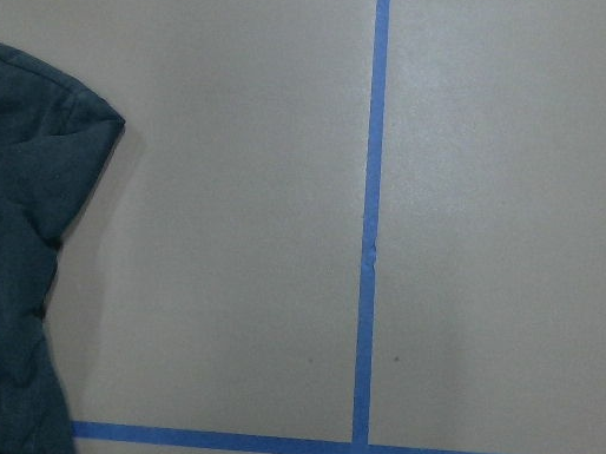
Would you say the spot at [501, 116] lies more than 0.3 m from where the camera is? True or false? True.
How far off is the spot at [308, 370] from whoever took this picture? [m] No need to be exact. ~0.34 m.
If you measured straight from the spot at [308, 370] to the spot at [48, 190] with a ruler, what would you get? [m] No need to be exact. ~0.22 m.
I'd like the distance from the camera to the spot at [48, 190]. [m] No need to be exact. ~0.38 m.
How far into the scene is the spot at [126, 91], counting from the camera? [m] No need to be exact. ~0.41 m.
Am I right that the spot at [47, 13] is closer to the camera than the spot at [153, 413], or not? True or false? False.
